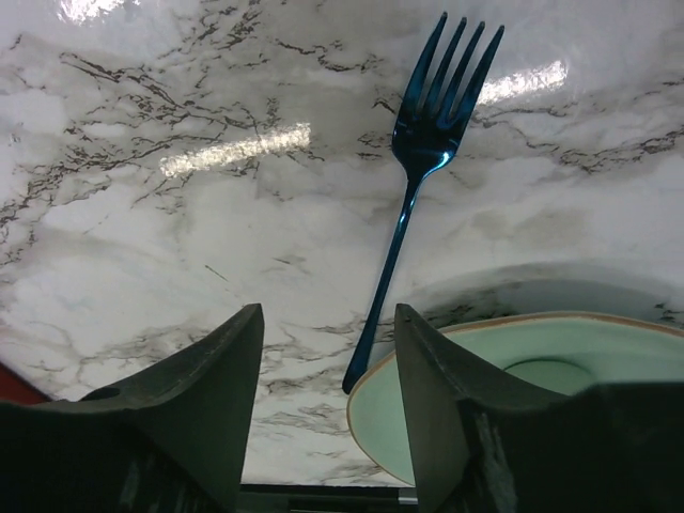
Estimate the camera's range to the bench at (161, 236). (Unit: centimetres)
Approximately 19.9 centimetres.
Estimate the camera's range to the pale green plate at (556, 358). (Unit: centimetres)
Approximately 20.4 centimetres.
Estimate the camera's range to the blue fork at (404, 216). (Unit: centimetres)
Approximately 17.1 centimetres.
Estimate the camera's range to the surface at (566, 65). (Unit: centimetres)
Approximately 12.9 centimetres.
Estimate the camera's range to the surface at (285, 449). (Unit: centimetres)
Approximately 33.1 centimetres.
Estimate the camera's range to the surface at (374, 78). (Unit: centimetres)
Approximately 13.9 centimetres.
